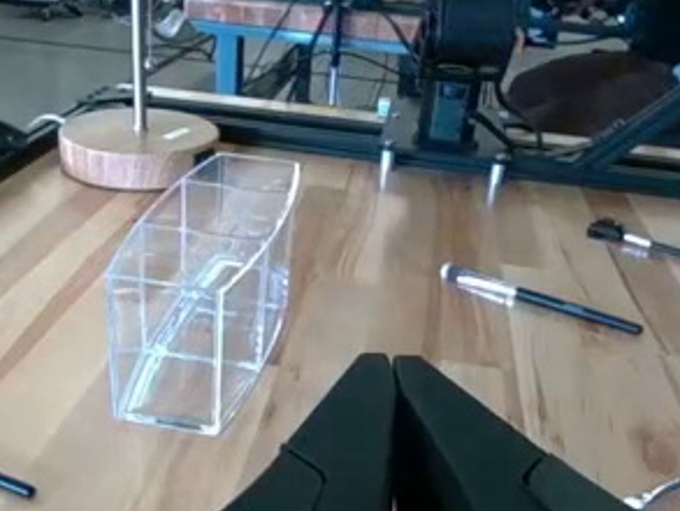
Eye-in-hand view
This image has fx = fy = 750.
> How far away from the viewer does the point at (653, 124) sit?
about 70.4 centimetres
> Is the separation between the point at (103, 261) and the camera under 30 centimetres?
no
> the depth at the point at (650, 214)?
about 67.5 centimetres
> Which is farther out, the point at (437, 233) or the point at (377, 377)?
the point at (437, 233)
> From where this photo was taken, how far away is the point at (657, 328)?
about 48.7 centimetres
